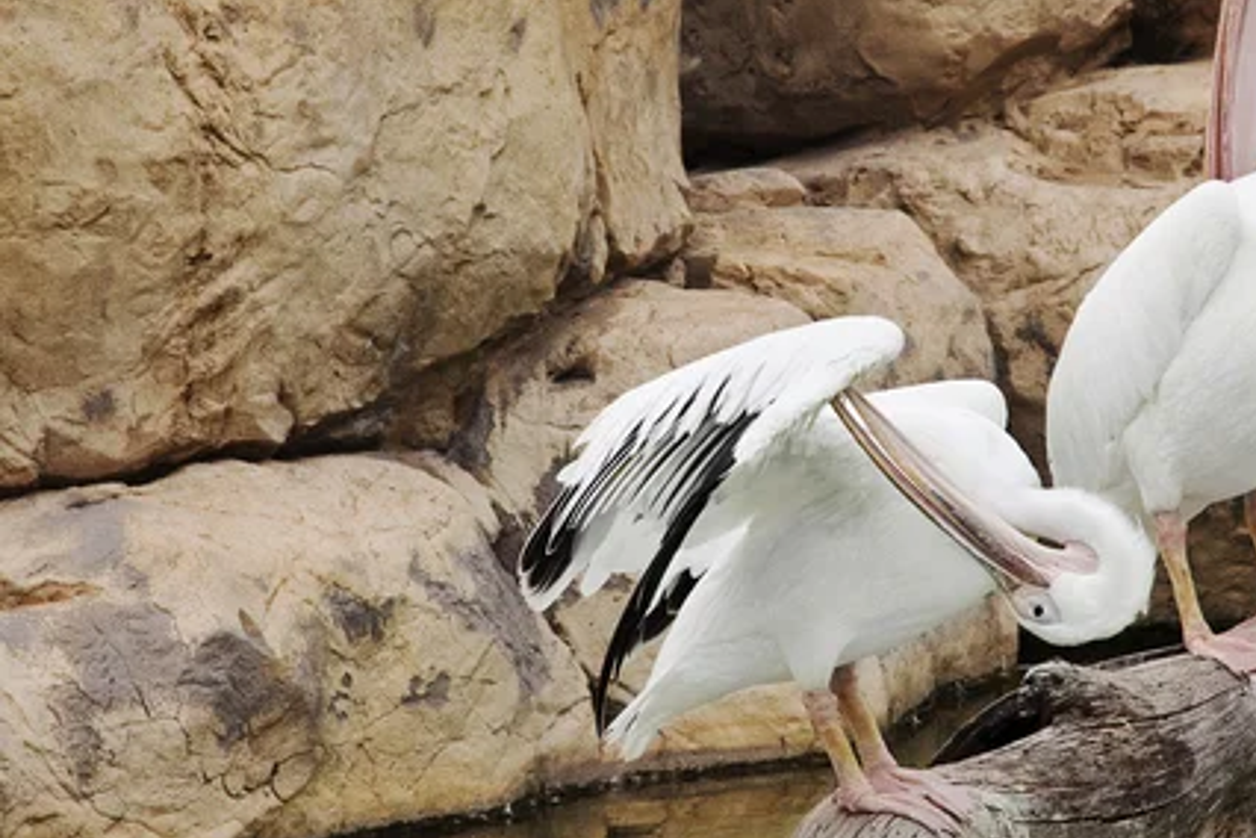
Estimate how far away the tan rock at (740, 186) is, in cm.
1806.0
